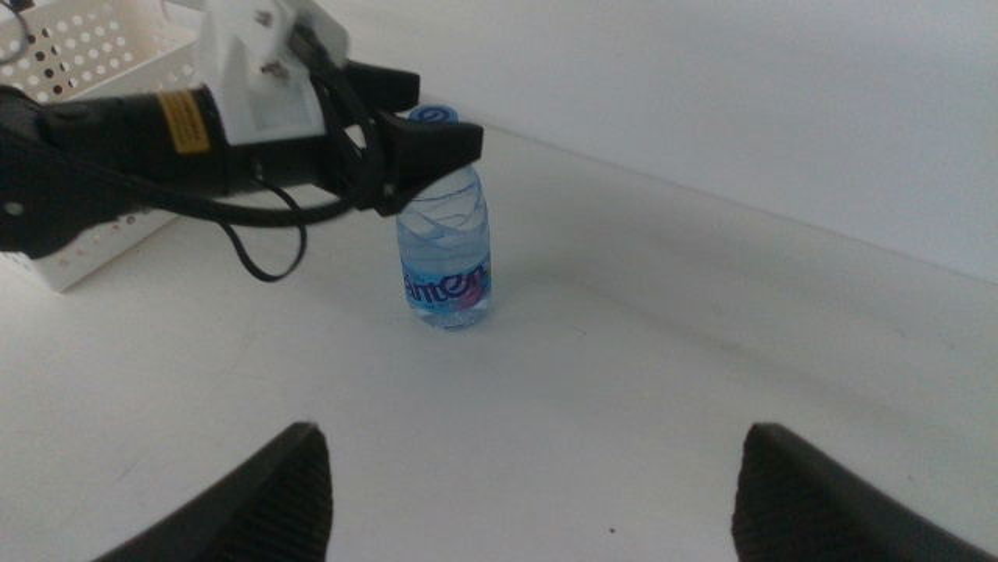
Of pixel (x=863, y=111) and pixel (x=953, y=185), pixel (x=953, y=185) is lower.
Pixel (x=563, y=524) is 0 mm above the tabletop.
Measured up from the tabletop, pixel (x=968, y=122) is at 121 mm.
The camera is 386 mm above the tabletop.
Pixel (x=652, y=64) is 105 mm above the tabletop.
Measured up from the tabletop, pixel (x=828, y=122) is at 93 mm.
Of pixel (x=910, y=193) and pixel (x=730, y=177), pixel (x=910, y=193) is higher.
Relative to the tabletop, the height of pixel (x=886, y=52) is 158 mm.
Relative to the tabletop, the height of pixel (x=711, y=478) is 0 mm.
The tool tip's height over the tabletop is 282 mm.
